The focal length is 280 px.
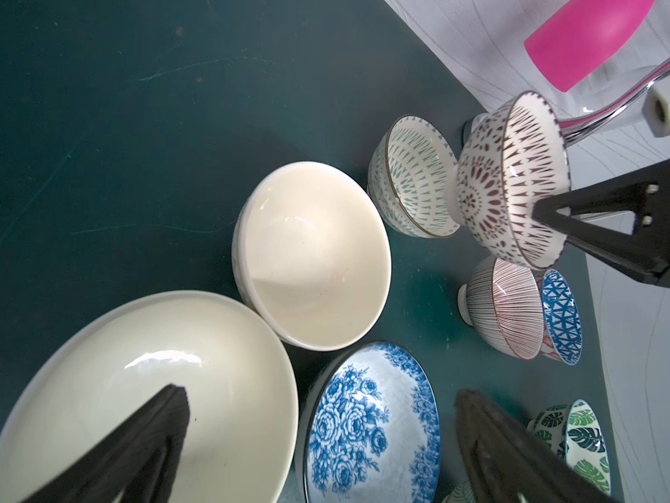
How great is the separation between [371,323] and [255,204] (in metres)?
0.103

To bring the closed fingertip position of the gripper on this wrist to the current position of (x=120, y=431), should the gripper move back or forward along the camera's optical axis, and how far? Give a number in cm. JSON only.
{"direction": "back", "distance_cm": 2.6}

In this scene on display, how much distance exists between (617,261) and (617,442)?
2.027ft

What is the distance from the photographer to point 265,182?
0.165 metres

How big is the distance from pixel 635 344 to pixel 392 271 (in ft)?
2.084

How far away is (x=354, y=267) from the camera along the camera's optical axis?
0.746 ft

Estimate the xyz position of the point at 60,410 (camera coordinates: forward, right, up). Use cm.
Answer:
(11.4, -11.6, -6.3)

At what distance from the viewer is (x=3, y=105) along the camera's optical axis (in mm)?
147

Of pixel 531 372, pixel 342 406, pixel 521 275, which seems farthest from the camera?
pixel 531 372

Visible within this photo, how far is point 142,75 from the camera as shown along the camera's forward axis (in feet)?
0.625

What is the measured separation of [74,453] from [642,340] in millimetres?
866

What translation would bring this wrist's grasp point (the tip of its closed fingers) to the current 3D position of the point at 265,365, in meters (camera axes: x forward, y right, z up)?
(0.059, -0.034, -0.010)

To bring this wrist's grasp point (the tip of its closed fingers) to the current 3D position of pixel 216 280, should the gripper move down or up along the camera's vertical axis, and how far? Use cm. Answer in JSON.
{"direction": "up", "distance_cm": 3.0}

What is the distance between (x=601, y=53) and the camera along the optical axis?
32.2 centimetres

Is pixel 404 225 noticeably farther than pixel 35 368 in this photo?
Yes

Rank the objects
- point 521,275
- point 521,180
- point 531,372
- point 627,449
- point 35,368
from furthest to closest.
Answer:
point 627,449
point 531,372
point 521,275
point 521,180
point 35,368

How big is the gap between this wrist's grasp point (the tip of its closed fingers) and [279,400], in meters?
0.065

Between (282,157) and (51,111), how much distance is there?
0.496 ft

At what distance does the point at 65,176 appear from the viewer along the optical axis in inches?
6.17

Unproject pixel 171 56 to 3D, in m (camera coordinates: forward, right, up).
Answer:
(0.205, -0.124, 0.139)

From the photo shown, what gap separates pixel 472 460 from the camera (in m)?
0.092

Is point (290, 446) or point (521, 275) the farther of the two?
point (521, 275)

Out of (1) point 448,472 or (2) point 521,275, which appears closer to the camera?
(1) point 448,472

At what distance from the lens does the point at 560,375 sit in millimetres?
470

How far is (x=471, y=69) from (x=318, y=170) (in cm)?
42.7

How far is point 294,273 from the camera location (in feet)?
0.739

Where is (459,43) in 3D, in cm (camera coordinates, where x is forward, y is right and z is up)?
(43.5, 19.1, 30.0)
